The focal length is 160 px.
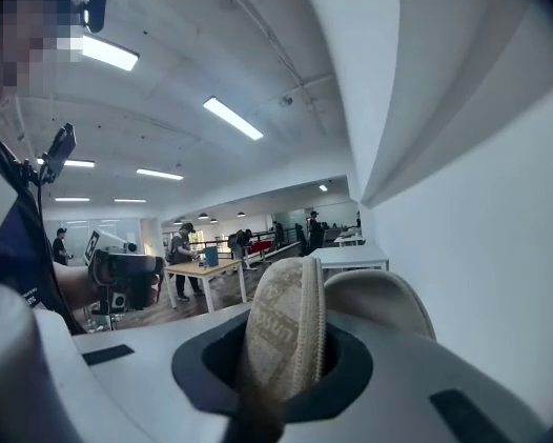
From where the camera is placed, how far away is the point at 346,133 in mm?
3057

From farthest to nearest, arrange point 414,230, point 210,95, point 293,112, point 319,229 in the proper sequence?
point 319,229, point 293,112, point 210,95, point 414,230

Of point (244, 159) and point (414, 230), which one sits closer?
point (414, 230)

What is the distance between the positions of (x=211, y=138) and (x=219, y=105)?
1.798 metres

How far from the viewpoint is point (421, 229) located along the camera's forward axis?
64.8 cm

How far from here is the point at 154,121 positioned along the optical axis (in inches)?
89.23

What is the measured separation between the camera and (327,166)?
3.332 m

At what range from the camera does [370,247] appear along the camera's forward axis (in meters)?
2.173

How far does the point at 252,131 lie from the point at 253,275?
3.553 metres

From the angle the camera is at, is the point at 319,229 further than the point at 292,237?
No

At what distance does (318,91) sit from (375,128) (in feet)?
6.991

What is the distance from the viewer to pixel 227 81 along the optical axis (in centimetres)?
185.1

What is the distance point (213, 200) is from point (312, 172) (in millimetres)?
3358

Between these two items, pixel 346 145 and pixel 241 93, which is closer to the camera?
pixel 241 93

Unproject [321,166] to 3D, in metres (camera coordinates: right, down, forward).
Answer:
(1.002, -1.235, 3.399)

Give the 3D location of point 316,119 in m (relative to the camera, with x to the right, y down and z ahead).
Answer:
(0.792, -2.014, 2.775)

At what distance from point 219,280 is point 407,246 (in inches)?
170.46

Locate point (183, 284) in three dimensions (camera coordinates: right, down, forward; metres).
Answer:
(-1.946, 1.309, 2.897)

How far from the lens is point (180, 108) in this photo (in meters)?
2.219

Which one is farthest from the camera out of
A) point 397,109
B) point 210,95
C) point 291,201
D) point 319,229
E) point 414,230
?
point 291,201

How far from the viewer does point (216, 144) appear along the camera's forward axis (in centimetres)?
365.8

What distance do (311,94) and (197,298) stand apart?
4.288 m

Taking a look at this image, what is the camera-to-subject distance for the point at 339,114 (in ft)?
8.279
